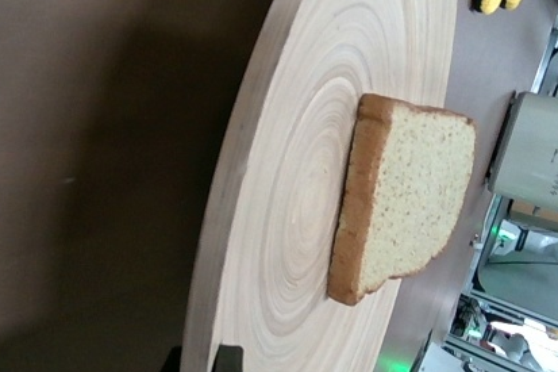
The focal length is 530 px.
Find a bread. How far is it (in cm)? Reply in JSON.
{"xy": [407, 194], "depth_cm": 29.7}
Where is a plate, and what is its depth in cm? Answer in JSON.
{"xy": [339, 106], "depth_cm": 23.8}
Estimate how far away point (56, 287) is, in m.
0.153
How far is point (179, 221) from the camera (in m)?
0.198
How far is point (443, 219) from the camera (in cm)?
34.7
